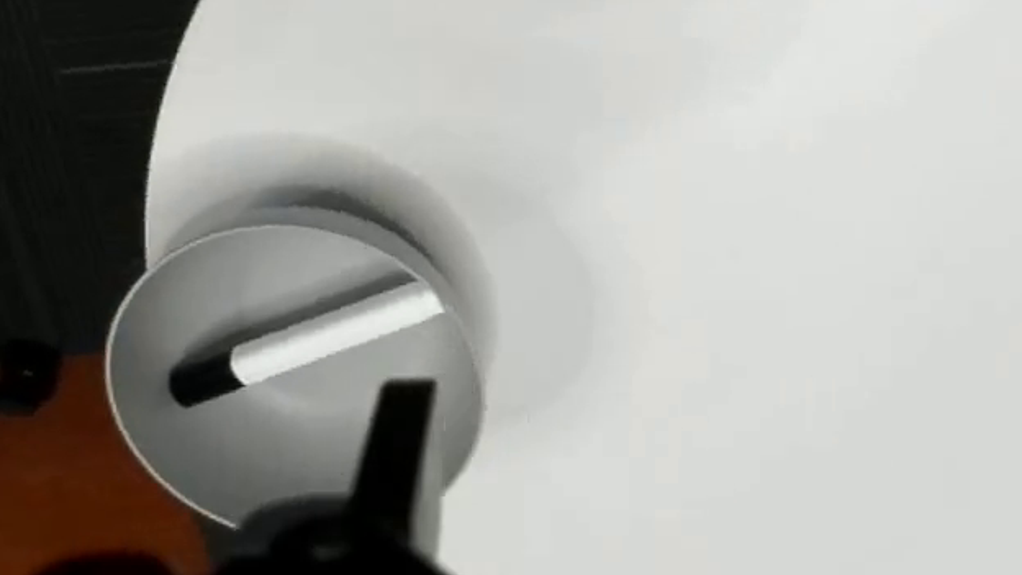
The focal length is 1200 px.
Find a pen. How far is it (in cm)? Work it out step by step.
Position in the image: (315, 339)
Edge pixels: (171, 390), (434, 296)
Size in pixels = √((434 - 171)² + (390 - 296)²) = 279 px
Actual size ≈ 13.8 cm
Distance from the camera = focal length · actual size / size in pixels = 1200 · 13.8 / 279 = 59.4 cm
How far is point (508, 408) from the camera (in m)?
0.627
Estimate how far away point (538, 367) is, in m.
0.614
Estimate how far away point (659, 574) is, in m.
0.679
